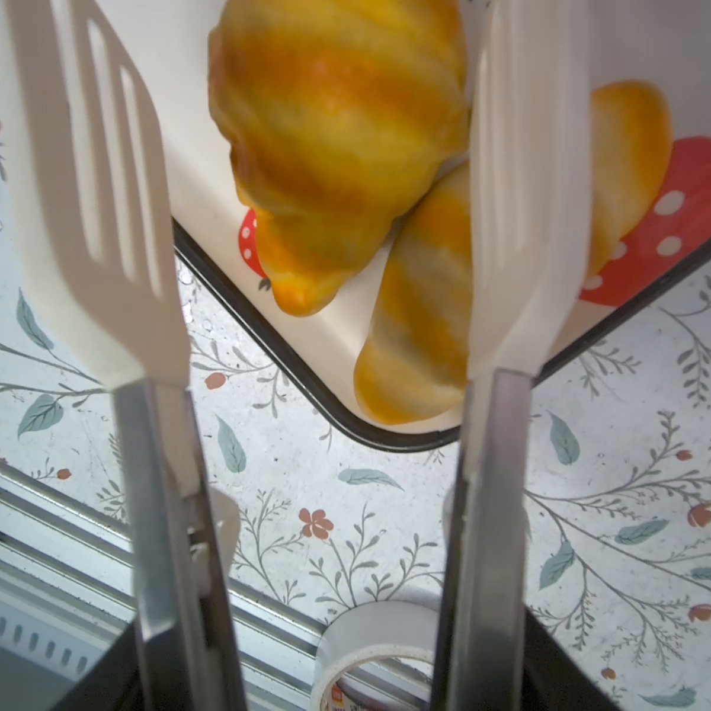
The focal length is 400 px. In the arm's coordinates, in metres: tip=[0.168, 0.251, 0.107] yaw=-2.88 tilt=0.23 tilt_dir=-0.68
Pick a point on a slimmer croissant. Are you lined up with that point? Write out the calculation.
Slimmer croissant: at (418, 320)
Where the gripper would land: (357, 420)
Offset right in the picture ≈ 0.022 m
Offset up in the picture ≈ 0.046 m
Picture right, in the arm's axes = (cos(yaw), sin(yaw)) = (cos(-2.88), sin(-2.88)) = (-0.966, -0.259)
Picture up, in the arm's axes = (-sin(yaw), cos(yaw)) = (0.259, -0.966)
Move = offset right × picture right + offset up × picture up = 0.022 × (-0.966, -0.259) + 0.046 × (0.259, -0.966) = (-0.009, -0.050) m
Target = tip + move = (0.168, 0.251) + (-0.009, -0.050) = (0.159, 0.201) m
Distance to move = √((-0.009)² + (-0.050)²) = 0.051 m
Lined up (within 0.02 m)? 0.051 ≥ 0.02, so no
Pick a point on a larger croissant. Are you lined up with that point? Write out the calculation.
Larger croissant: at (338, 135)
Where the gripper would land: (357, 420)
Offset right in the picture ≈ -0.003 m
Offset up in the picture ≈ 0.095 m
Picture right, in the arm's axes = (cos(yaw), sin(yaw)) = (cos(-2.88), sin(-2.88)) = (-0.966, -0.259)
Picture up, in the arm's axes = (-sin(yaw), cos(yaw)) = (0.259, -0.966)
Move = offset right × picture right + offset up × picture up = -0.003 × (-0.966, -0.259) + 0.095 × (0.259, -0.966) = (0.028, -0.091) m
Target = tip + move = (0.168, 0.251) + (0.028, -0.091) = (0.196, 0.160) m
Distance to move = √(0.028² + (-0.091)²) = 0.095 m
Lined up (within 0.02 m)? 0.095 ≥ 0.02, so no
